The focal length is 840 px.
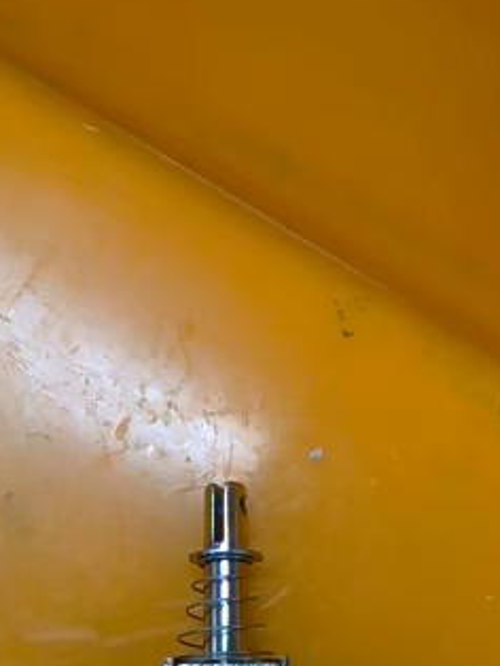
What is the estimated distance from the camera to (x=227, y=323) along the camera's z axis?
0.124 m

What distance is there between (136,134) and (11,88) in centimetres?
2.3

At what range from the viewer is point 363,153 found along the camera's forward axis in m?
0.109

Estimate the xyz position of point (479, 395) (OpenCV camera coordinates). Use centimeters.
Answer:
(3.3, 0.9, 12.1)

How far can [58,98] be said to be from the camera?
0.451ft

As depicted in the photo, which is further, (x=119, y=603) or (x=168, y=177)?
(x=168, y=177)

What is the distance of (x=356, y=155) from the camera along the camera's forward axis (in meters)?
0.110

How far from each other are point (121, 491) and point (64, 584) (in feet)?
0.047

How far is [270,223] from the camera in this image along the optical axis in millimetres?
131

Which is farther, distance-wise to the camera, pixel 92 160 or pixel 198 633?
pixel 92 160

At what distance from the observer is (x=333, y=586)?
4.38 inches

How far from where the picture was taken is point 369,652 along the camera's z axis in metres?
0.108

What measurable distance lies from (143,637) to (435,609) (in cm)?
3.9

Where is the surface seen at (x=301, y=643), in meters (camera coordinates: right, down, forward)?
(0.007, 0.041, 0.108)

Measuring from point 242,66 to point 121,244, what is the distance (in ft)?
0.112

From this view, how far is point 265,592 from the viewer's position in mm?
110

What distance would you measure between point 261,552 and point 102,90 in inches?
2.93

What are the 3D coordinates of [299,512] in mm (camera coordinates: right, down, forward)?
(7, 25, 115)

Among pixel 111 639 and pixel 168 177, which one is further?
pixel 168 177

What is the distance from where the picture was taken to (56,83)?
137 mm
